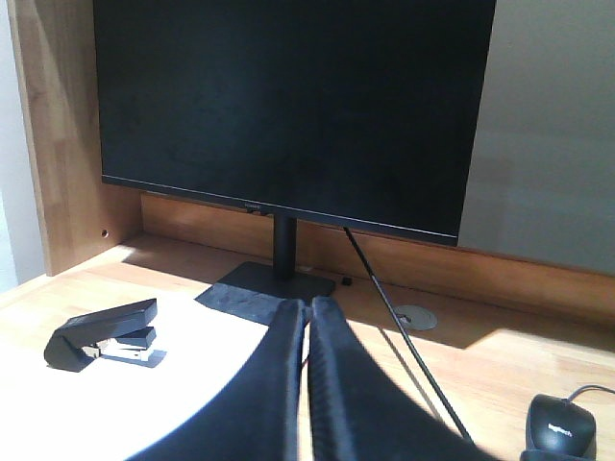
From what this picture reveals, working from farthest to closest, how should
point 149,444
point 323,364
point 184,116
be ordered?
point 184,116 > point 149,444 > point 323,364

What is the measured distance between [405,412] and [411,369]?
53.9cm

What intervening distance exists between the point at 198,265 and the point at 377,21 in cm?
49.2

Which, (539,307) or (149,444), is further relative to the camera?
(539,307)

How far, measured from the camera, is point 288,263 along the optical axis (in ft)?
2.471

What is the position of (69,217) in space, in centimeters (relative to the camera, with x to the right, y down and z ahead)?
(-37.4, 0.6, 77.9)

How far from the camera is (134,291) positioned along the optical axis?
2.398ft

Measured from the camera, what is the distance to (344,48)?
21.37 inches

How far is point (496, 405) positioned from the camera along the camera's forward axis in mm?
519

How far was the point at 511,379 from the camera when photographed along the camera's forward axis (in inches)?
22.07

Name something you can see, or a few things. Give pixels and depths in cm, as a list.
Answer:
- stapler [102, 334]: 54.0 cm
- paper [183, 385]: 52.5 cm

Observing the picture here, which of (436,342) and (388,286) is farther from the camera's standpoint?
(388,286)

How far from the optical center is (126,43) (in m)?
0.660

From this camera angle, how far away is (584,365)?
58.8 centimetres

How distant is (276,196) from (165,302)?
0.777ft

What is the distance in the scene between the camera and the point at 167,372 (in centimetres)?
54.5

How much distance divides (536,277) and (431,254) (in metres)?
0.146

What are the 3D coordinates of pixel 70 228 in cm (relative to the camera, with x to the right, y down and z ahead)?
(-37.5, 2.3, 78.2)
